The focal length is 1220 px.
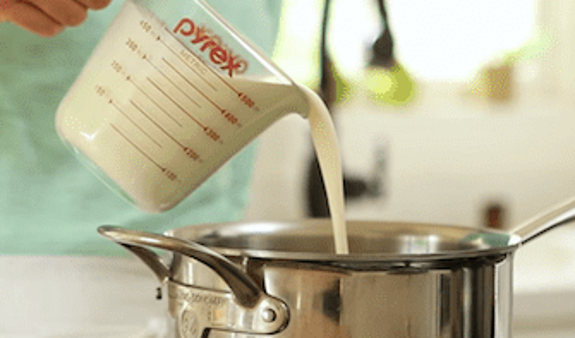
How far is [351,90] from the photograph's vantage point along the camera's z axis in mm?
2559

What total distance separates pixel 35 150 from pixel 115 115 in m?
0.29

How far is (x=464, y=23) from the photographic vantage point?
2769 mm

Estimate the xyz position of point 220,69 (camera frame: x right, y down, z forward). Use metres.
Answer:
(-0.04, -0.05, 0.65)

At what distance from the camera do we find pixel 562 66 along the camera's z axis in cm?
285

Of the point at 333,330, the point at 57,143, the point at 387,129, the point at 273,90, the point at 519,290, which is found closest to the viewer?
the point at 333,330

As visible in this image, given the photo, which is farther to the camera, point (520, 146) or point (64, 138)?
point (520, 146)

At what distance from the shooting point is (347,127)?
2.53 meters

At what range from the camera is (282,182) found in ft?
7.82

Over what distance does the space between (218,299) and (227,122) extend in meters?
0.14

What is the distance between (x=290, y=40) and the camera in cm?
257

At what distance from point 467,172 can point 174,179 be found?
6.59 feet

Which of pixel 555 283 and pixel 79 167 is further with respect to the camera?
pixel 555 283

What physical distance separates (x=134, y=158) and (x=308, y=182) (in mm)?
1431

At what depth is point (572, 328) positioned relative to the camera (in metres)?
2.00

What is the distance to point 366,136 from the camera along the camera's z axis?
2.55m

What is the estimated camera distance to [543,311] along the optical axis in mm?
1954

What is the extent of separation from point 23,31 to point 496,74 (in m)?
1.90

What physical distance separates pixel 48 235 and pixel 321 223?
0.29 metres

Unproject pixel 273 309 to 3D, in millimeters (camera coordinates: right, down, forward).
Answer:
(-6, 63, 548)

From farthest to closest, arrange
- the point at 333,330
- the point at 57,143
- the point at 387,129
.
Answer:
the point at 387,129 → the point at 57,143 → the point at 333,330

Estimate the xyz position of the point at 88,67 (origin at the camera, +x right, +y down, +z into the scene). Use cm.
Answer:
(-11, -6, 70)

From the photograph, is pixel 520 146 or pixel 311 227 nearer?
pixel 311 227
